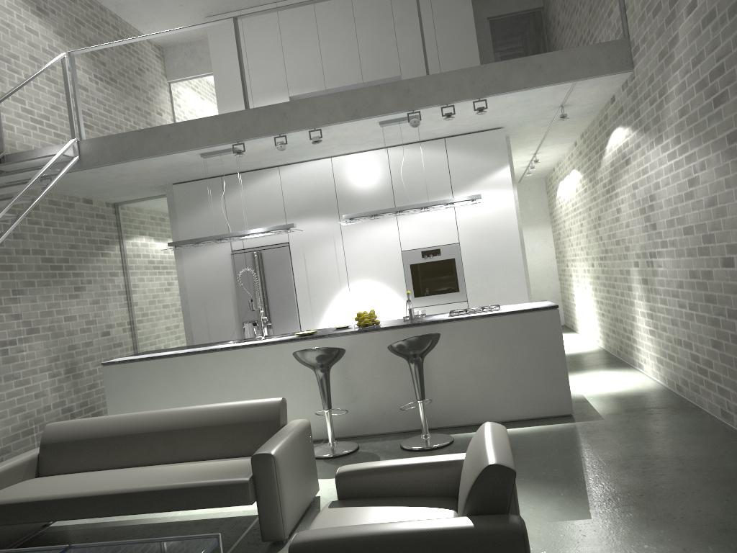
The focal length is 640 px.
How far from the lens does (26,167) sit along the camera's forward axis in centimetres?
678

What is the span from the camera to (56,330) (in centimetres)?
739

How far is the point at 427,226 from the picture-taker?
25.1 feet

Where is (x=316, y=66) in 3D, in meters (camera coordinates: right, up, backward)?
(-0.82, 3.29, -10.02)

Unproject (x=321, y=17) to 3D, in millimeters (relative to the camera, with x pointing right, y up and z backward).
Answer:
(-738, 4052, -9997)

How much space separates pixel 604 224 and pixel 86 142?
6096 millimetres

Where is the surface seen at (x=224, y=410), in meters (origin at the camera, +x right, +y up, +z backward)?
(-0.98, -0.91, -4.35)

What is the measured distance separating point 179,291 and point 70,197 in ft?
5.84

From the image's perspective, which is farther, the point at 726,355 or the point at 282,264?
the point at 282,264

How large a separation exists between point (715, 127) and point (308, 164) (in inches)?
188

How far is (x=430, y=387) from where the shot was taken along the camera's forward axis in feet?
19.0

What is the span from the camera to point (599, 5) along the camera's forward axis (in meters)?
6.73

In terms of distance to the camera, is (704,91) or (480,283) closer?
(704,91)

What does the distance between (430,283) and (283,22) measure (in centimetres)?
520

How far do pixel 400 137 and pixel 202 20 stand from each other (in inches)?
200

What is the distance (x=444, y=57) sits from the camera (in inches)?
382

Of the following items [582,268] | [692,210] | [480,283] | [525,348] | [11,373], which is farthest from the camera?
[582,268]

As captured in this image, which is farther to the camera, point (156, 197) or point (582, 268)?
point (582, 268)

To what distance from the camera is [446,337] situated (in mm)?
5747

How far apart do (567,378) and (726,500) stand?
2.22 m

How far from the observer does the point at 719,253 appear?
444 centimetres

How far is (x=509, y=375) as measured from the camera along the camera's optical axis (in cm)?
566

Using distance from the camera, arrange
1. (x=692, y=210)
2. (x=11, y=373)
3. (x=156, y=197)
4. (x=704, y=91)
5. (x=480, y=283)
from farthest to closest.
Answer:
1. (x=156, y=197)
2. (x=480, y=283)
3. (x=11, y=373)
4. (x=692, y=210)
5. (x=704, y=91)
